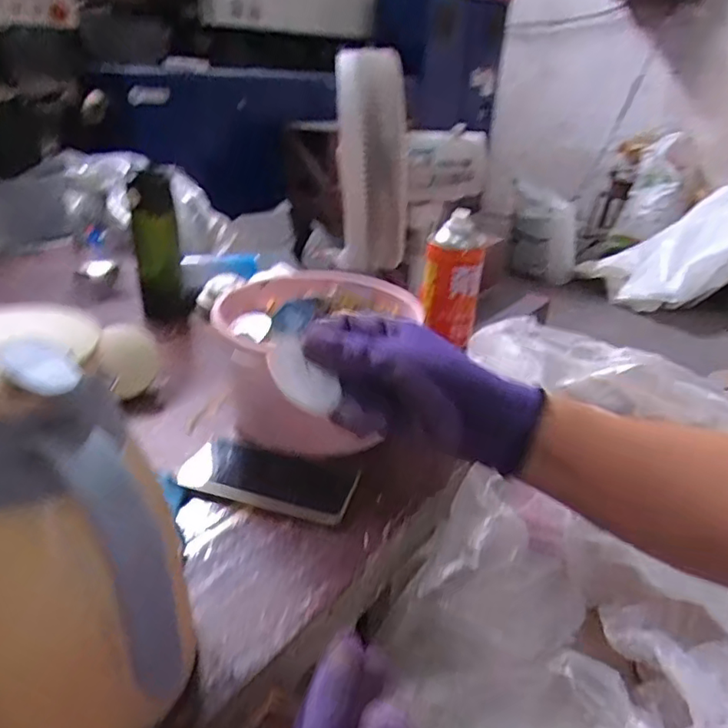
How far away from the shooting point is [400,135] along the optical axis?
0.97 metres

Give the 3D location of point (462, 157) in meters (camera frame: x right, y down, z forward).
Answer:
(0.172, -0.359, 0.991)

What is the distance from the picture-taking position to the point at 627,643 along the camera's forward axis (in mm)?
517

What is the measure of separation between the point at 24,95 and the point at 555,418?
2602 millimetres

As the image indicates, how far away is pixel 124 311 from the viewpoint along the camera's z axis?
0.94m

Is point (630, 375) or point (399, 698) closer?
point (399, 698)

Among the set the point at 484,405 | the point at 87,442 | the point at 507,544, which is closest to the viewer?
the point at 87,442

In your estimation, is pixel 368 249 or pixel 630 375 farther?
pixel 630 375

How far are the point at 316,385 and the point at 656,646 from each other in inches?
15.99

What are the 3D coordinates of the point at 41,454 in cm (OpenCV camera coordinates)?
(-14.1, 3.9, 24.9)

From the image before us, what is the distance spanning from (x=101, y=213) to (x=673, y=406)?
1352 millimetres

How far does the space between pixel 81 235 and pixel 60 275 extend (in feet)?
0.30

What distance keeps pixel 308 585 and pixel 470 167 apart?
781mm

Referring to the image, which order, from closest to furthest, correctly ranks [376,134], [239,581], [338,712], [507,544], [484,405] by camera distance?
[338,712]
[484,405]
[239,581]
[507,544]
[376,134]

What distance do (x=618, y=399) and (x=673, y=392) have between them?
0.449 ft

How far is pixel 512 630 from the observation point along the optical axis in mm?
506

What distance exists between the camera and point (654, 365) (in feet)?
4.43

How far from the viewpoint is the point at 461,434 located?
36.3cm

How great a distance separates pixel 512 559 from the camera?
55.0cm

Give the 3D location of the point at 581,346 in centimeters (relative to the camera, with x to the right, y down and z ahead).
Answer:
(58.0, -4.6, 151.8)

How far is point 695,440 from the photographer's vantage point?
0.37 metres

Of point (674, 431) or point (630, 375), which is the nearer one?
point (674, 431)

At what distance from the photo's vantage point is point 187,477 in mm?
546
